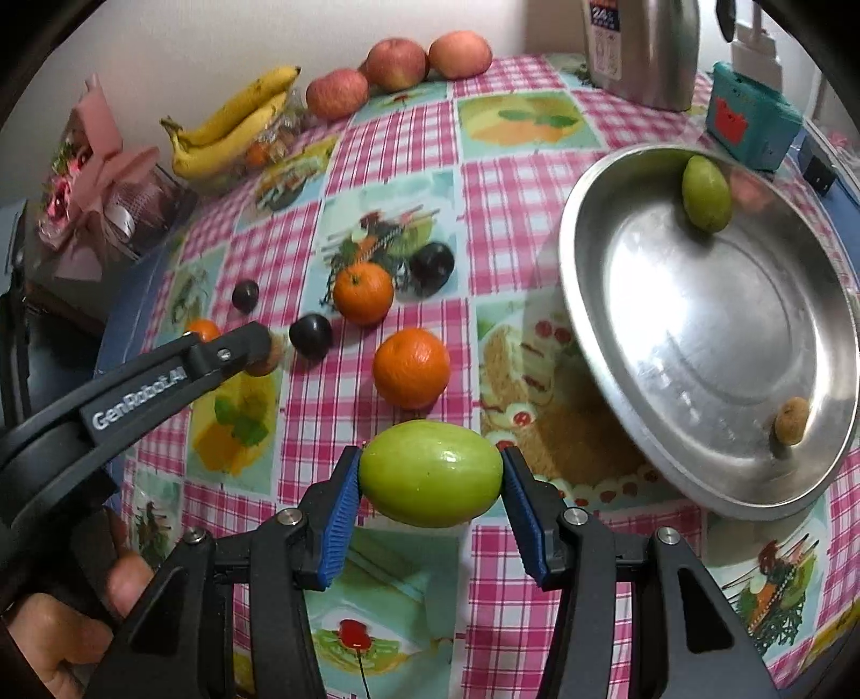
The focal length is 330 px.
Is the green oval fruit more than 10 cm wide, edge to edge?
No.
From the camera, how far is the green oval fruit? A rough figure will do.
10 cm.
How far back from the lens is the steel plate? A rough figure will do.
15 cm.
